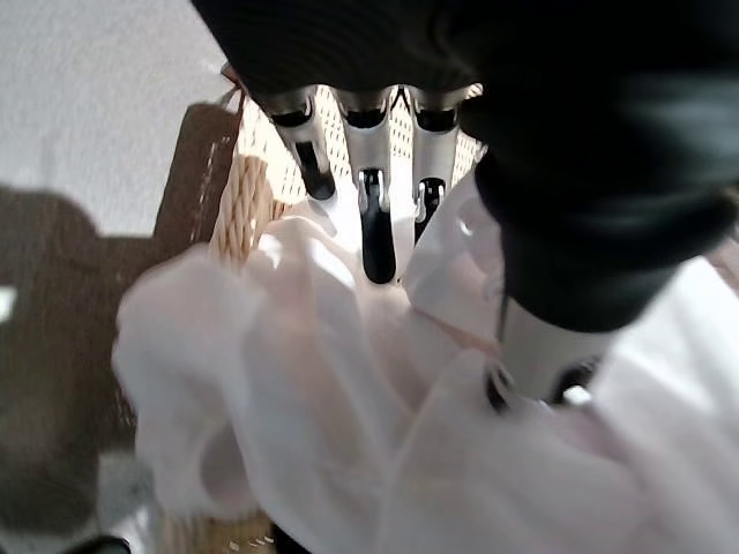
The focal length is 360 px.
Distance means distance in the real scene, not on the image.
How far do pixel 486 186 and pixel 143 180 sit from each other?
0.501 meters

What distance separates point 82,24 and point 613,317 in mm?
610

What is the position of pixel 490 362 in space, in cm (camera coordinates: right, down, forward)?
(4.1, 2.4, 13.2)

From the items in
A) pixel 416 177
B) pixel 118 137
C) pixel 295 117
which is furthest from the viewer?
pixel 118 137

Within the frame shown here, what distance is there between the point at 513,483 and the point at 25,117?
55.2cm

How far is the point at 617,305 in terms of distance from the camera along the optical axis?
6.4cm

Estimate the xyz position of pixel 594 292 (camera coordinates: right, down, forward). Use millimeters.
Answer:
(38, -1, 63)

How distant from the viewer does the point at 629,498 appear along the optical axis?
0.443 feet

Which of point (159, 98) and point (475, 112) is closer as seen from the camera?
point (475, 112)

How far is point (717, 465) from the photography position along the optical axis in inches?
5.63

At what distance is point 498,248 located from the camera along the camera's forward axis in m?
0.150

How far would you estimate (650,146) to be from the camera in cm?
4.7

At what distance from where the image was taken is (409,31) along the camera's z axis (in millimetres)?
62

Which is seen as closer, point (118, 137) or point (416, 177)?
point (416, 177)

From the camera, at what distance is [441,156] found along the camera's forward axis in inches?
5.78

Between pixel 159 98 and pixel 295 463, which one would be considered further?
pixel 159 98

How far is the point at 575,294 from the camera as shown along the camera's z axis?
0.066 metres

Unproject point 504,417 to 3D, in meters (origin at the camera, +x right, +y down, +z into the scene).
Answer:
(0.047, 0.045, 0.136)

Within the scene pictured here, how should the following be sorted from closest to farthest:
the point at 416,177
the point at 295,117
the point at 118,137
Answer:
the point at 295,117 → the point at 416,177 → the point at 118,137

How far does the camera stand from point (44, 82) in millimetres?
390

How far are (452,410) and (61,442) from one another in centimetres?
45.3

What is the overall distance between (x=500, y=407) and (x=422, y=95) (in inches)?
4.41
